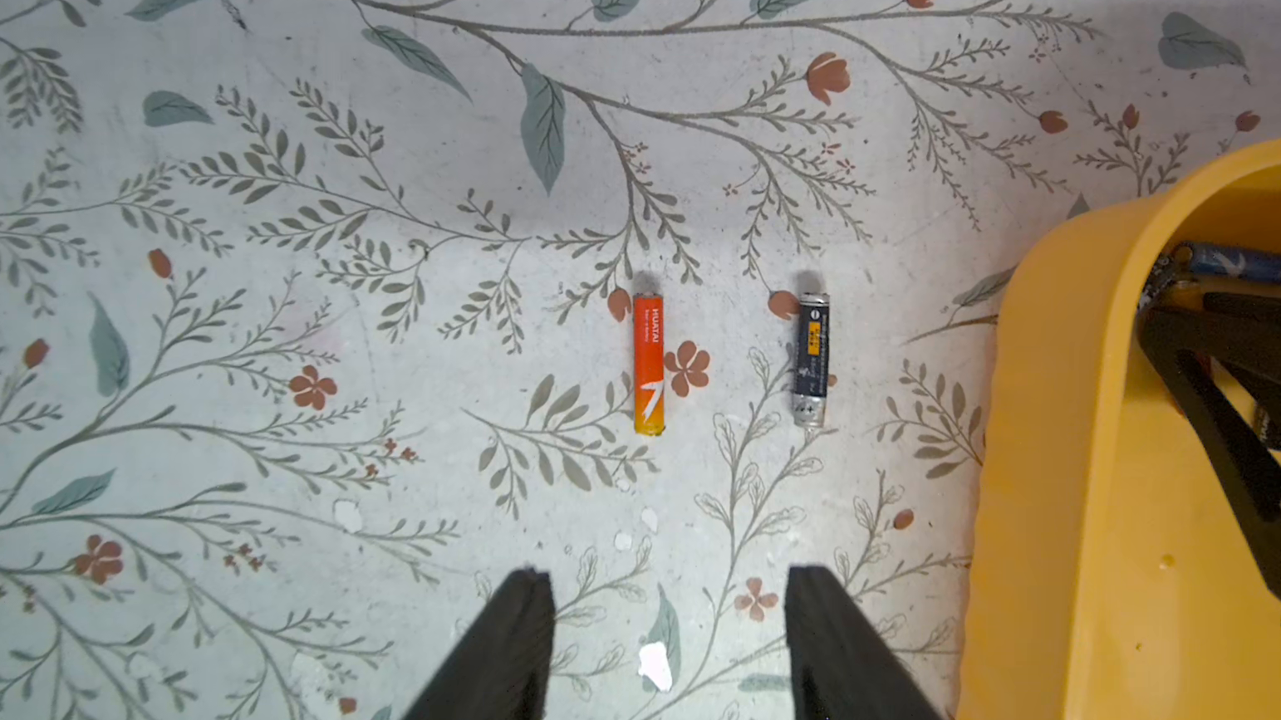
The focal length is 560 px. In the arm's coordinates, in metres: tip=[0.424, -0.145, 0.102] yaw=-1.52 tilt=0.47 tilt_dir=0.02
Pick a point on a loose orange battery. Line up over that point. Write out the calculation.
Loose orange battery: at (650, 363)
Going straight down, the gripper lands at: (680, 436)
Gap right in the image ≈ -0.010 m
Gap up in the image ≈ 0.025 m
Image right, in the arm's axes = (cos(yaw), sin(yaw)) = (cos(-1.52), sin(-1.52)) = (0.051, -0.999)
Image up, in the arm's axes = (-sin(yaw), cos(yaw)) = (0.999, 0.051)
Move = gap right · image right + gap up · image up = -0.010 · (0.051, -0.999) + 0.025 · (0.999, 0.051) = (0.024, 0.011) m
Goal = tip + move = (0.424, -0.145) + (0.024, 0.011) = (0.448, -0.134) m
Length of the move = √(0.024² + 0.011²) = 0.026 m
Lined up to begin with (within 0.02 m)? 0.026 ≥ 0.02, so no
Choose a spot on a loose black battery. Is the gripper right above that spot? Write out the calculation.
Loose black battery: at (812, 360)
Going straight down, the gripper lands at: (680, 436)
Gap right in the image ≈ 0.043 m
Gap up in the image ≈ 0.026 m
Image right, in the arm's axes = (cos(yaw), sin(yaw)) = (cos(-1.52), sin(-1.52)) = (0.051, -0.999)
Image up, in the arm's axes = (-sin(yaw), cos(yaw)) = (0.999, 0.051)
Move = gap right · image right + gap up · image up = 0.043 · (0.051, -0.999) + 0.026 · (0.999, 0.051) = (0.028, -0.042) m
Goal = tip + move = (0.424, -0.145) + (0.028, -0.042) = (0.452, -0.187) m
Length of the move = √(0.028² + (-0.042)²) = 0.050 m
Lined up (within 0.02 m)? 0.050 ≥ 0.02, so no
